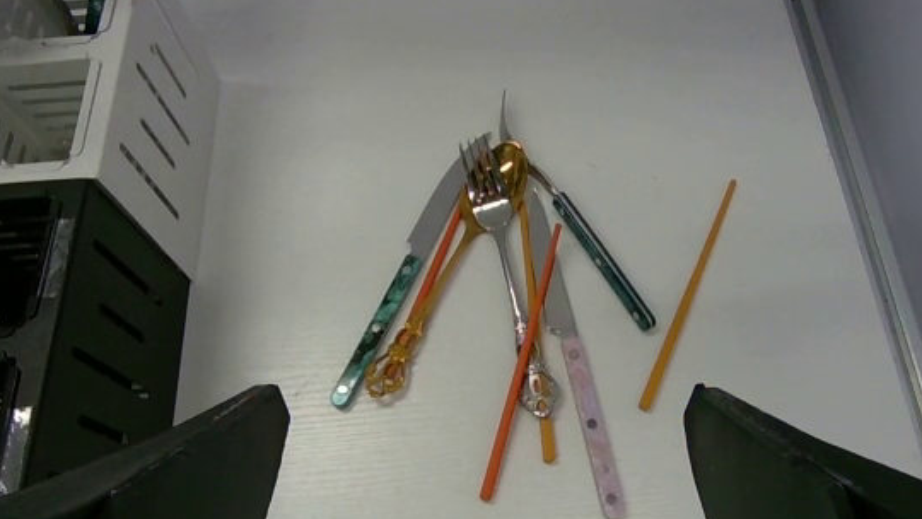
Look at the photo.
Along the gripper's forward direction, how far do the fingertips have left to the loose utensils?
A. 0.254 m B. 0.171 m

A

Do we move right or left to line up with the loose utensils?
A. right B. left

A

